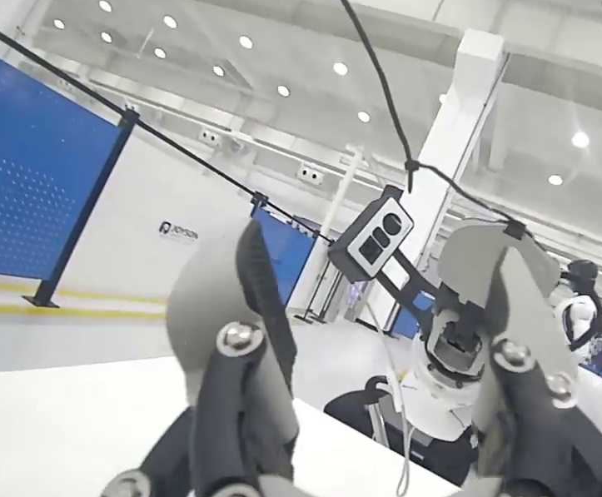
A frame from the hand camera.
Seen from the camera, point (126,87) lies at a depth of 20.6 feet.
Measured from the camera, point (76,442) is 1.3 feet away.
Seen from the camera, point (429,491) lies at a depth of 1.8 feet.
The range from the camera to point (582,26) is 12.7 feet.
The 3D distance between point (429,491) and point (92,324) comes to 7.8 feet.
From the lens, point (380,233) is about 0.9 feet away.
